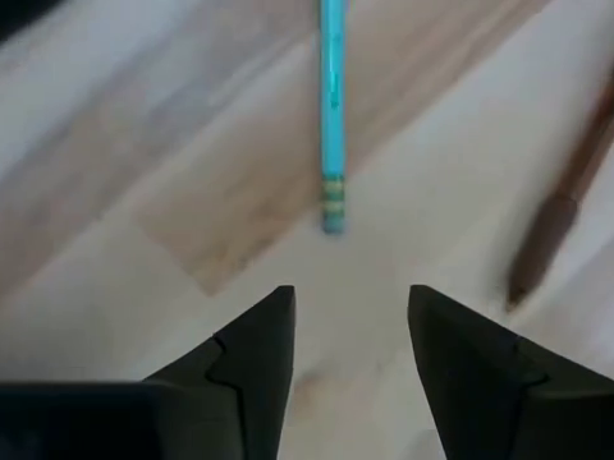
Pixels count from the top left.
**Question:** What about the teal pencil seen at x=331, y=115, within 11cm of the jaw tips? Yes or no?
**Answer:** yes

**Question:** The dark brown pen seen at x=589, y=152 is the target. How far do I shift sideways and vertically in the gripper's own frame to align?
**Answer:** 9.4cm to the right / 3.1cm up.

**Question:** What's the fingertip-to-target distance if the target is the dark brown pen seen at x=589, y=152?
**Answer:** About 11.7cm.

